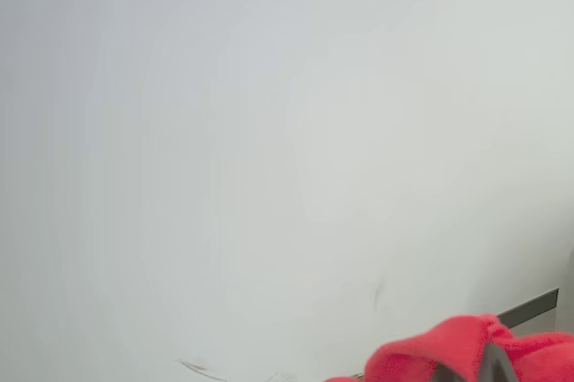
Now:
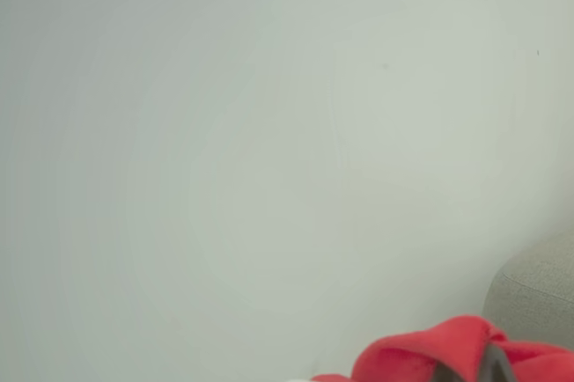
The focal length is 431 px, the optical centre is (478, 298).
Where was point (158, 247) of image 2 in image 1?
[239, 121]
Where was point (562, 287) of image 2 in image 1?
out of view
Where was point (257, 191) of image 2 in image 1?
[350, 75]
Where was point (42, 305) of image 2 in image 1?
[111, 165]
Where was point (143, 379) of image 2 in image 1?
[207, 266]
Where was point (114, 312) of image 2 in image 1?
[185, 186]
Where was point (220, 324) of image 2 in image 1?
[292, 220]
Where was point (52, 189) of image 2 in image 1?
[133, 31]
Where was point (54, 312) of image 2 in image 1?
[122, 176]
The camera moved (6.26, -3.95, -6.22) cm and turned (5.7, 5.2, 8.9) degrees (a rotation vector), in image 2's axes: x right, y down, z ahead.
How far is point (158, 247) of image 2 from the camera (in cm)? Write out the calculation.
Same point in image 1: (239, 121)
Lens distortion: too large to triangulate
Estimated depth ≈ 50.2 cm
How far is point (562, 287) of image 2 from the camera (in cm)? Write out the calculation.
Same point in image 1: out of view, so can't triangulate
Estimated depth ≈ 56.0 cm
